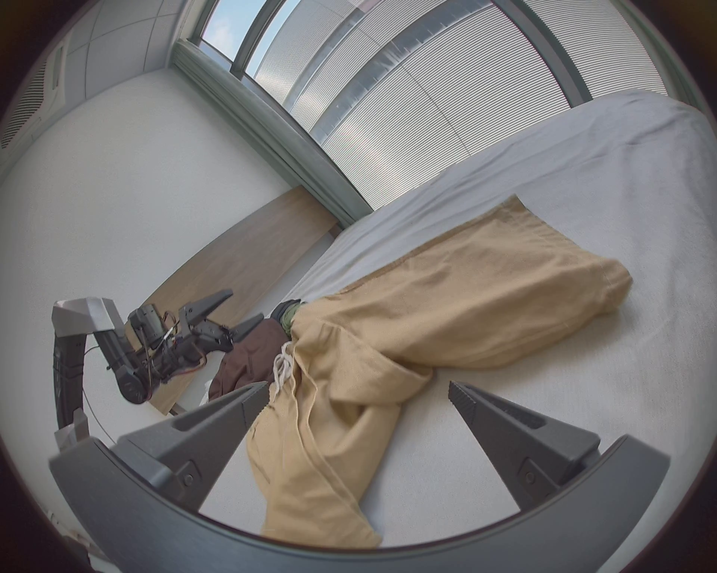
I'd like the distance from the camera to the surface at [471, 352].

Seen from the camera, the surface at [471, 352] lies at a depth of 11.7 centimetres.

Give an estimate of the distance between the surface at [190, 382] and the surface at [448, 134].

The segment joining the surface at [190, 382] and the surface at [448, 134] has a length of 171.4 centimetres.

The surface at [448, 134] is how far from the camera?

The surface at [448, 134] sits 79.3 centimetres from the camera.

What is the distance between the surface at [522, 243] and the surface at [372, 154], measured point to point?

Between the surface at [522, 243] and the surface at [372, 154], the distance is 117.9 centimetres.

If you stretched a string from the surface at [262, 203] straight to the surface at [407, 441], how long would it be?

From the surface at [262, 203] to the surface at [407, 441] it is 136.7 centimetres.

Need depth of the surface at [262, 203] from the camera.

The surface at [262, 203] appears at a camera distance of 112.5 centimetres.

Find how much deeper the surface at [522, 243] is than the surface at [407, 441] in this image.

The distance from the camera to the surface at [522, 243] exceeds that to the surface at [407, 441] by 3.4 centimetres.

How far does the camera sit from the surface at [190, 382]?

Relative to the camera, the surface at [190, 382] sits at a depth of 61.9 centimetres.

